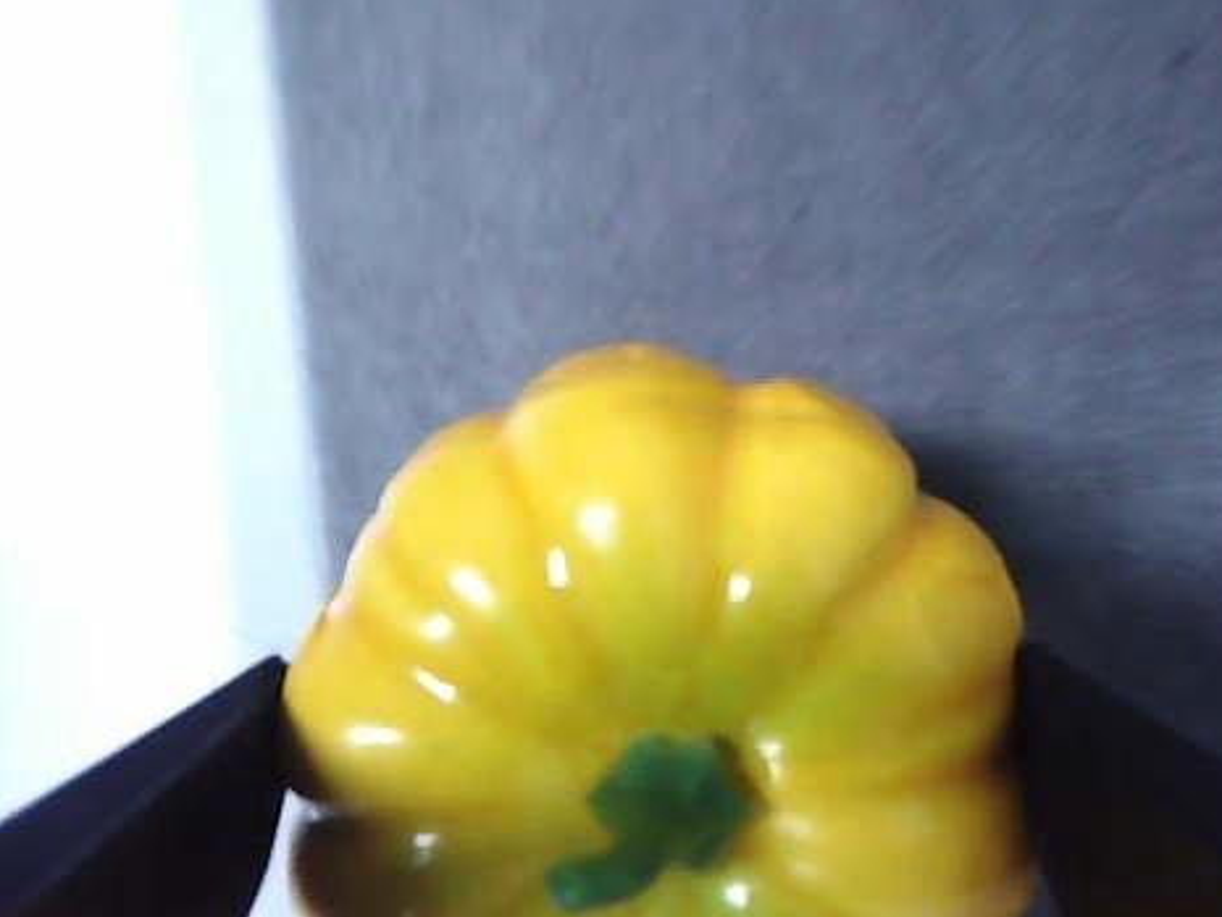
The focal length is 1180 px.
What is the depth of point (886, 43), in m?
0.186
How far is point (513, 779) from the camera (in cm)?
10.6
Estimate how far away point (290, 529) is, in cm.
19.7
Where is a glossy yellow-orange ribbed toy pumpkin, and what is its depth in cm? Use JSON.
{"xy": [668, 792], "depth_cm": 10.6}
